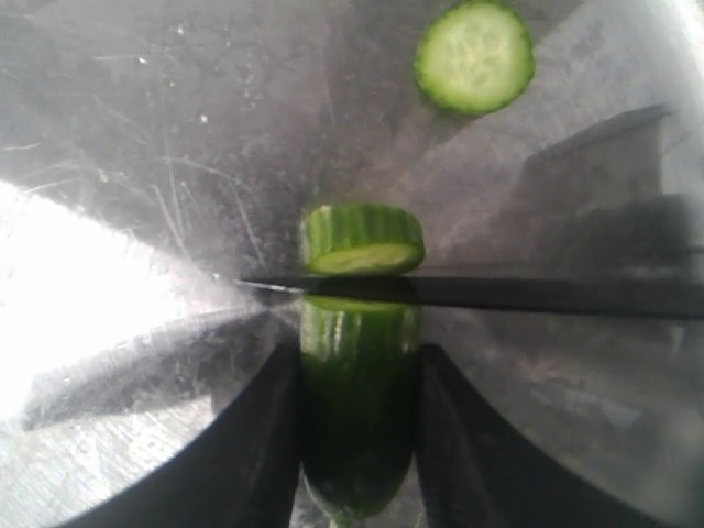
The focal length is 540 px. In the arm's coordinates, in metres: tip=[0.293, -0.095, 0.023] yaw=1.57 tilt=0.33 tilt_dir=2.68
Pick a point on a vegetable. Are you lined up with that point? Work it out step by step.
Vegetable: at (359, 419)
Where the gripper would land: (358, 383)
Error right in the picture: about -0.003 m
Error up in the picture: about 0.000 m
Picture right, in the arm's axes = (cos(yaw), sin(yaw)) = (cos(1.57), sin(1.57)) = (0.001, 1.000)
Picture up, in the arm's axes = (-sin(yaw), cos(yaw)) = (-1.000, 0.001)
Move = error right * picture right + error up * picture up = -0.003 * (0.001, 1.000) + 0.000 * (-1.000, 0.001) = (0.000, -0.003) m
New position = tip + move = (0.293, -0.095) + (0.000, -0.003) = (0.293, -0.098) m
Length of the move = sqrt(0.000^2 + (-0.003)^2) = 0.003 m
Lined up (within 0.02 m)? 0.003 < 0.02, so yes
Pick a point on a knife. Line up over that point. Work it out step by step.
Knife: at (516, 294)
Where the gripper would land: (358, 383)
Error right in the picture: about 0.038 m
Error up in the picture: about 0.019 m
Picture right, in the arm's axes = (cos(yaw), sin(yaw)) = (cos(1.57), sin(1.57)) = (0.001, 1.000)
Picture up, in the arm's axes = (-sin(yaw), cos(yaw)) = (-1.000, 0.001)
Move = error right * picture right + error up * picture up = 0.038 * (0.001, 1.000) + 0.019 * (-1.000, 0.001) = (-0.019, 0.038) m
New position = tip + move = (0.293, -0.095) + (-0.019, 0.038) = (0.274, -0.057) m
Length of the move = sqrt((-0.019)^2 + 0.038^2) = 0.042 m
Lined up already (within 0.02 m)? 0.042 >= 0.02, so no
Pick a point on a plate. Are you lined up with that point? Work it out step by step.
Plate: at (132, 165)
Where the gripper would land: (358, 383)
Error right in the picture: about -0.047 m
Error up in the picture: about 0.048 m
Picture right, in the arm's axes = (cos(yaw), sin(yaw)) = (cos(1.57), sin(1.57)) = (0.001, 1.000)
Picture up, in the arm's axes = (-sin(yaw), cos(yaw)) = (-1.000, 0.001)
Move = error right * picture right + error up * picture up = -0.047 * (0.001, 1.000) + 0.048 * (-1.000, 0.001) = (-0.048, -0.047) m
New position = tip + move = (0.293, -0.095) + (-0.048, -0.047) = (0.245, -0.142) m
Length of the move = sqrt((-0.048)^2 + (-0.047)^2) = 0.067 m
Lined up (within 0.02 m)? 0.067 >= 0.02, so no
